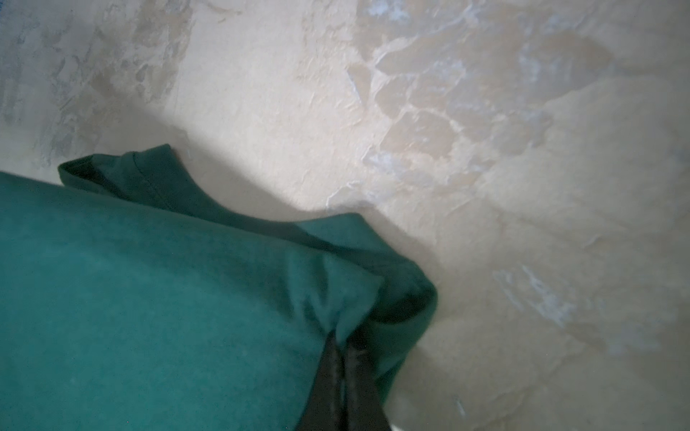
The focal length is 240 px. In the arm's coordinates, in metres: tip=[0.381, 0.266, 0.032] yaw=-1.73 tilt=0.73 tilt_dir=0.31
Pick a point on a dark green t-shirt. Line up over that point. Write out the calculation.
Dark green t-shirt: at (173, 306)
Going straight down, the gripper lands at: (350, 339)
Error right in the image ≈ -0.071 m
Error up in the image ≈ 0.014 m
Image right, in the arm's axes = (cos(yaw), sin(yaw)) = (cos(-1.73), sin(-1.73)) = (-0.159, -0.987)
Image up, in the arm's axes = (-sin(yaw), cos(yaw)) = (0.987, -0.159)
Move = error right · image right + error up · image up = -0.071 · (-0.159, -0.987) + 0.014 · (0.987, -0.159) = (0.025, 0.068) m
Goal = tip + move = (0.381, 0.266) + (0.025, 0.068) = (0.406, 0.334) m
Distance to move = √(0.025² + 0.068²) = 0.072 m
Lined up before the move (within 0.02 m)? 0.072 ≥ 0.02, so no
